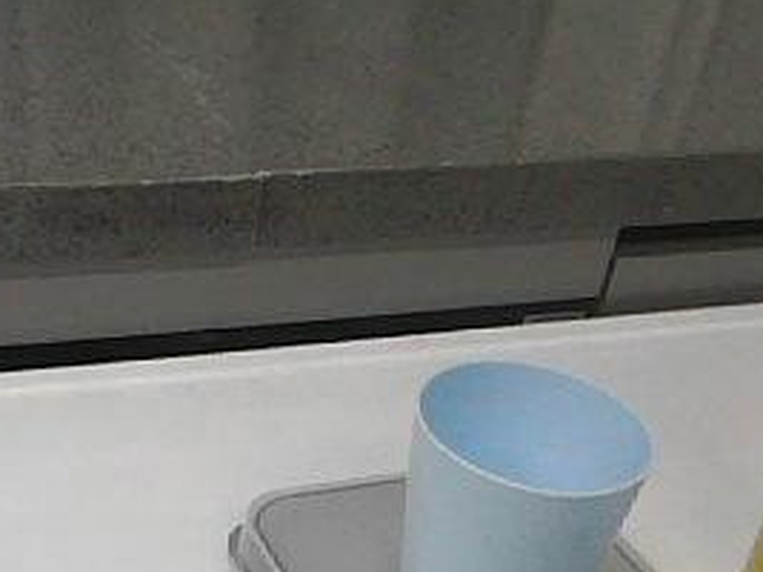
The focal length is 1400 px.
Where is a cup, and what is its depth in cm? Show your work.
Pixel: (527, 456)
Opposite edges: (406, 489), (611, 540)
Apparent size = √((611 − 406)² + (540 − 489)²) = 211 px
Actual size ≈ 6.5 cm
Distance from the camera = focal length × actual size / apparent size = 1400 × 6.5 / 211 = 43.1 cm
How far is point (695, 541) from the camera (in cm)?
60.5
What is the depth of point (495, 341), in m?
0.731
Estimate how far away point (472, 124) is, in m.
0.713
